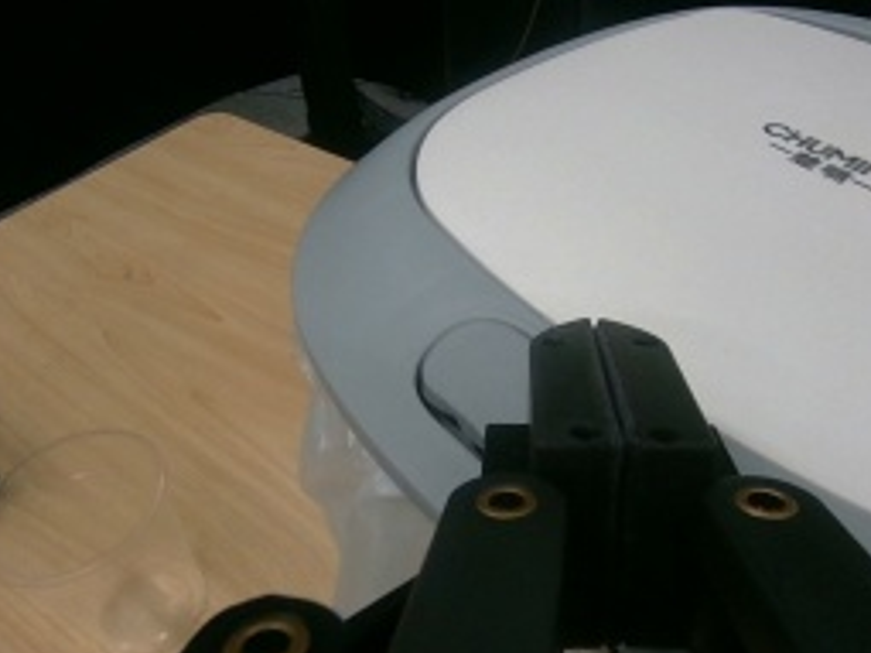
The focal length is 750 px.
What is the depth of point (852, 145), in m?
0.173
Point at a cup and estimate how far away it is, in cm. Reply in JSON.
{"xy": [80, 531], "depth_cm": 33.0}
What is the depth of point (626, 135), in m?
0.176
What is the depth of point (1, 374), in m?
0.464
